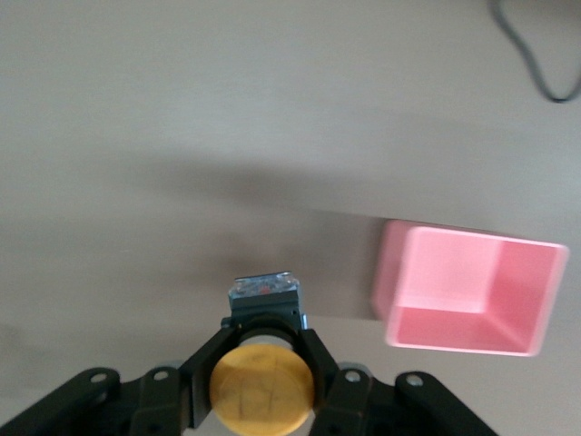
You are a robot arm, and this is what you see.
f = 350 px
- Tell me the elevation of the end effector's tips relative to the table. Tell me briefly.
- The tips are 7.4 inches up.
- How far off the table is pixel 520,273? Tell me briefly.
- It's 1.5 inches up.
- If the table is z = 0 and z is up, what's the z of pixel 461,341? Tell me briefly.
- Its height is 2.2 inches.
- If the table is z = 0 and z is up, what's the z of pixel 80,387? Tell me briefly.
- It's 9.6 inches up.
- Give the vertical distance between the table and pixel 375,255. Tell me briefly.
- Its height is 0.0 inches.
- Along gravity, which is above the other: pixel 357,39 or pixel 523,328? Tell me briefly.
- It's pixel 523,328.
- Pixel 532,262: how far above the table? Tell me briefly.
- Its height is 1.8 inches.
